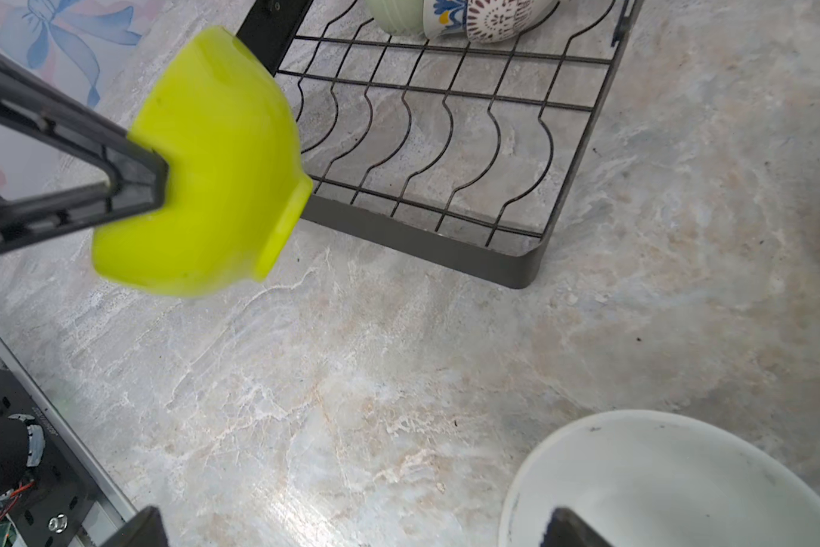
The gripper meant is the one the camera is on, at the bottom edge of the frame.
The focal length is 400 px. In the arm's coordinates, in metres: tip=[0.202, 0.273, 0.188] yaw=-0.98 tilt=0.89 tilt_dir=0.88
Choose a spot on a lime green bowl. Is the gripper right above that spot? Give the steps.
Lime green bowl: at (207, 175)
Going straight down, the gripper lands at: (457, 495)
Error right in the image ≈ -0.057 m
Error up in the image ≈ 0.104 m
Image right, in the arm's axes = (cos(yaw), sin(yaw)) = (cos(-0.98), sin(-0.98)) = (0.557, -0.830)
Image up, in the arm's axes = (-sin(yaw), cos(yaw)) = (0.830, 0.557)
Move = error right * image right + error up * image up = -0.057 * (0.557, -0.830) + 0.104 * (0.830, 0.557) = (0.055, 0.105) m
Goal = tip + move = (0.202, 0.273) + (0.055, 0.105) = (0.257, 0.378) m
Length of the move = sqrt(0.055^2 + 0.105^2) = 0.119 m
Lined up (within 0.02 m)? 0.119 >= 0.02, so no
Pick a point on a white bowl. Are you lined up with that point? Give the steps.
White bowl: at (709, 534)
Going straight down, the gripper lands at: (457, 495)
Error right in the image ≈ 0.127 m
Error up in the image ≈ -0.014 m
Image right, in the arm's axes = (cos(yaw), sin(yaw)) = (cos(-0.98), sin(-0.98)) = (0.557, -0.830)
Image up, in the arm's axes = (-sin(yaw), cos(yaw)) = (0.830, 0.557)
Move = error right * image right + error up * image up = 0.127 * (0.557, -0.830) + (-0.014) * (0.830, 0.557) = (0.059, -0.113) m
Goal = tip + move = (0.202, 0.273) + (0.059, -0.113) = (0.261, 0.160) m
Length of the move = sqrt(0.059^2 + (-0.113)^2) = 0.127 m
Lined up (within 0.02 m)? 0.127 >= 0.02, so no
